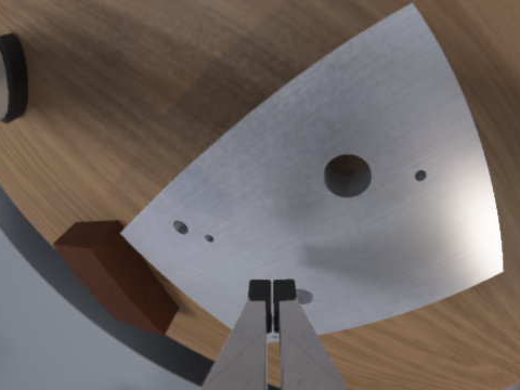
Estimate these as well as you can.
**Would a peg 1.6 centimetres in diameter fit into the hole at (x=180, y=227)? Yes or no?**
no

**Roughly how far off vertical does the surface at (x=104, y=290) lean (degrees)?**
90 deg

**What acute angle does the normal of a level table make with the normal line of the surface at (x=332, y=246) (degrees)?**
0 deg

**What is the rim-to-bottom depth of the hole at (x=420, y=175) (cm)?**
0.4 centimetres

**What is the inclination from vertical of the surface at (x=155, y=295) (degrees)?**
0 deg

